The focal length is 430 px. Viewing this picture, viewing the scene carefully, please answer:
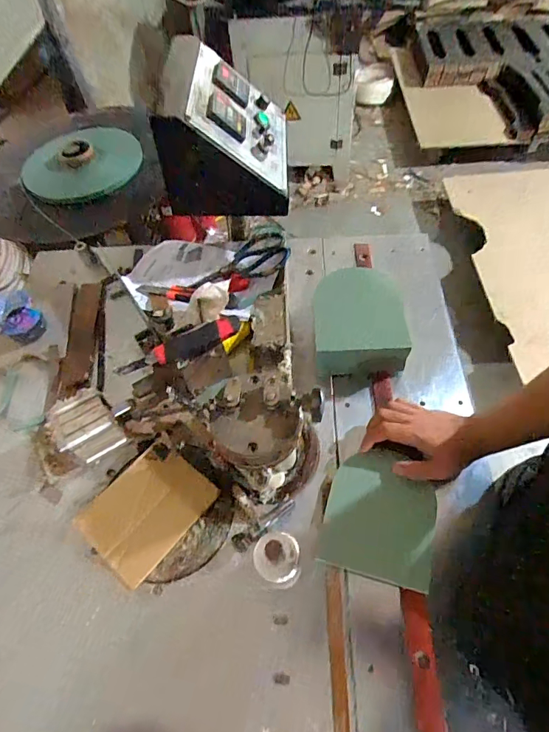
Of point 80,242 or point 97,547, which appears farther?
point 80,242

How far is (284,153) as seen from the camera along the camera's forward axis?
851mm

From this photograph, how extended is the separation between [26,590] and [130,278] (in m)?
0.54

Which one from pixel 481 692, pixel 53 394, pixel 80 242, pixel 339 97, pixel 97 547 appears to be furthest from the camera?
pixel 339 97

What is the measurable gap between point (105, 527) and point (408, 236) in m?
0.80

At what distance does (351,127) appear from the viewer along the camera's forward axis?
7.181 ft

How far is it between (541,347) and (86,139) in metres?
1.63

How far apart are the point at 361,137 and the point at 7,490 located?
242.1 cm

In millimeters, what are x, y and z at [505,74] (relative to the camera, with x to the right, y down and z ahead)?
(1083, -1366, 2001)

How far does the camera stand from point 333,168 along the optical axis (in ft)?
7.53

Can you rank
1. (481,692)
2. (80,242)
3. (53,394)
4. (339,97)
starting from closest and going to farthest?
(481,692) → (53,394) → (80,242) → (339,97)

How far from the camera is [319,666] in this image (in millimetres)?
517

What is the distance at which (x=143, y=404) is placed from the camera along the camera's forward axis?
668 mm

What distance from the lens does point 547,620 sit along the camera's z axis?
1.642 feet

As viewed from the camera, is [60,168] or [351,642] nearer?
[351,642]

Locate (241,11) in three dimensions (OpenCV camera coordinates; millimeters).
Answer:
(-117, -1264, 1524)

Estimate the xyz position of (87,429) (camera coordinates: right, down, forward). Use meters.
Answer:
(-0.268, 0.091, 0.612)

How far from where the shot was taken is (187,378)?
2.168ft

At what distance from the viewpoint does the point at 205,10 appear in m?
1.51

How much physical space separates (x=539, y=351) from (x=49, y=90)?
189.2cm

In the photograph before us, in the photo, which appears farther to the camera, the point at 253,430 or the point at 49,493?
the point at 49,493

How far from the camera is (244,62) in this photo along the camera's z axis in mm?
1772

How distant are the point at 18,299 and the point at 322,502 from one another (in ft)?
2.10
